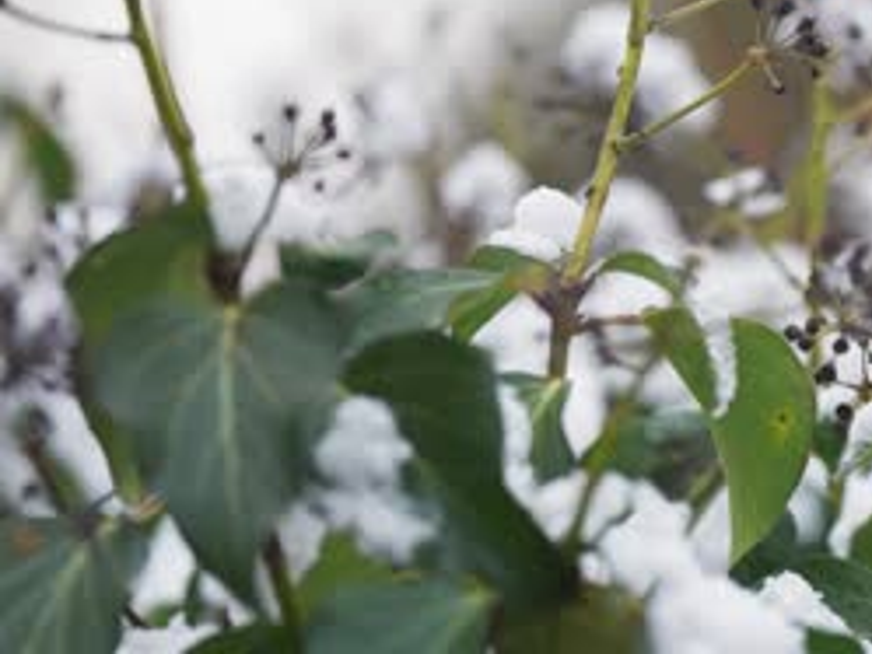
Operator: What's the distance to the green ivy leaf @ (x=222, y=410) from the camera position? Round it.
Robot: I'd say 29 inches.
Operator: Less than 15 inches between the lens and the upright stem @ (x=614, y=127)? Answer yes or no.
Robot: no
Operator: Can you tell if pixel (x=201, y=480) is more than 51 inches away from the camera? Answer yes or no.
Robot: no
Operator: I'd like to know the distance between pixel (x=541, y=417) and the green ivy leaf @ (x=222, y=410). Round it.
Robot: I get 4 inches.
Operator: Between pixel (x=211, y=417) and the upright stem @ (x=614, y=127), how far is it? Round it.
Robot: Approximately 6 inches.
